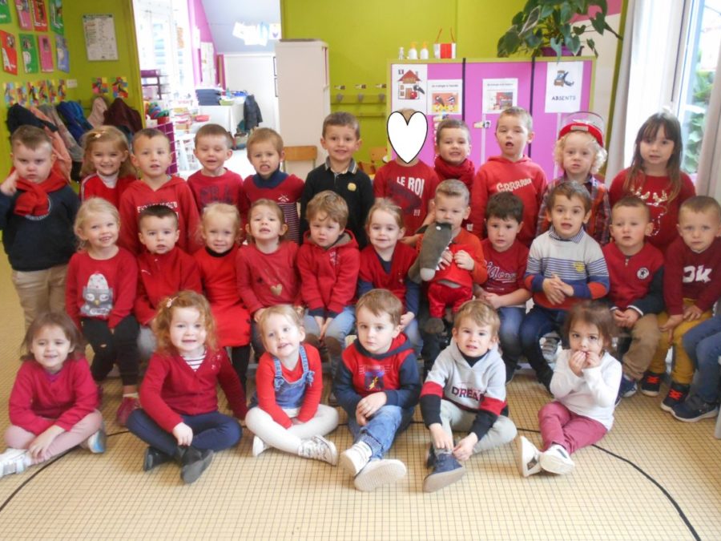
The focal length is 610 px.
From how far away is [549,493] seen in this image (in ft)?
6.05

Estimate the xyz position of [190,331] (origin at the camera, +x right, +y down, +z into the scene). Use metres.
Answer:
(-0.55, 0.20, 2.01)

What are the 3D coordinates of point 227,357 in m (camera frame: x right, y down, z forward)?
(-0.46, 0.30, 2.16)

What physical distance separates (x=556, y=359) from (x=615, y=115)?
216 centimetres

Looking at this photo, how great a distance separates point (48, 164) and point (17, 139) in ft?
0.46

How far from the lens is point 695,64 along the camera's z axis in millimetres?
3322

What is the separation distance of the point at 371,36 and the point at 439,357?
441 cm

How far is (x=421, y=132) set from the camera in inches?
130

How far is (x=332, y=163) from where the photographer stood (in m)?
2.67

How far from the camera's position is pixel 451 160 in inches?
107

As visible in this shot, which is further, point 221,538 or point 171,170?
point 171,170

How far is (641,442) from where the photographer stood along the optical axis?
2089mm

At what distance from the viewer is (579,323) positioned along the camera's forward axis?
202 centimetres

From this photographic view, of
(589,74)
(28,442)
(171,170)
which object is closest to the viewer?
(28,442)

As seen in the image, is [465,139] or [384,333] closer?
[384,333]

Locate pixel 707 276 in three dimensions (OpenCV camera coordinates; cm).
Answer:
(133, 2, 231)

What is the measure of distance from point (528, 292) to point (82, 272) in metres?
1.73

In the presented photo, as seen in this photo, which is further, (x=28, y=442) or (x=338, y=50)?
(x=338, y=50)

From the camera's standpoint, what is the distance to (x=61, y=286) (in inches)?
102

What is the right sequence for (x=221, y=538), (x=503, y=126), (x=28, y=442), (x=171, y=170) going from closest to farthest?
(x=221, y=538) < (x=28, y=442) < (x=503, y=126) < (x=171, y=170)

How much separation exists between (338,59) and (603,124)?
8.86ft

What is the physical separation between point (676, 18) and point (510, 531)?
9.80 feet

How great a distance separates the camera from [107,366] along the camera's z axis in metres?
2.44
